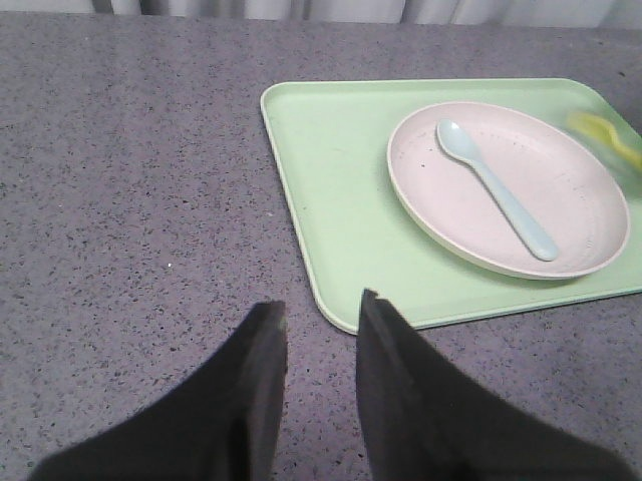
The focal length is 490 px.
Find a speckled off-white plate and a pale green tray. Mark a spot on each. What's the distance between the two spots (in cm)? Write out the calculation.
Speckled off-white plate: pixel (556, 177), depth ≈ 44.8 cm
Pale green tray: pixel (328, 127), depth ≈ 45.2 cm
Offset across the image ≈ 21.1 cm
Depth offset = 45.2 - 44.8 = 0.4 cm
Total distance = √(offset across the image² + depth offset²) = √(21.1² + 0.4²) = 21.1 cm
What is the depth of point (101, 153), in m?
0.39
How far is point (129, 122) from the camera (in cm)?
41.7
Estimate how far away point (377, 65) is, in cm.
54.2
